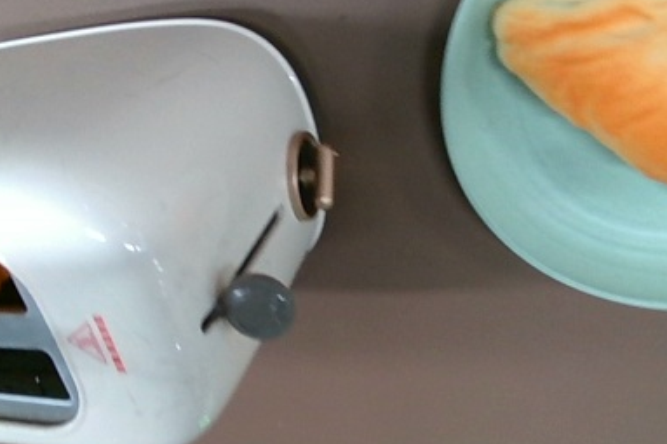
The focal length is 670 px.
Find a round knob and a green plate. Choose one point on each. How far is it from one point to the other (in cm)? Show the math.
Round knob: at (256, 302), depth ≈ 21.6 cm
Green plate: at (612, 232), depth ≈ 30.3 cm
Gap in the image plane ≈ 16.1 cm
Depth gap = 30.3 - 21.6 = 8.7 cm
Straight-line distance = √(gap in the image plane² + depth gap²) = √(16.1² + 8.7²) = 18.3 cm
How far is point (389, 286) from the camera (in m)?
0.37
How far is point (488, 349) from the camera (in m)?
0.37
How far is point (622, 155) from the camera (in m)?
0.26
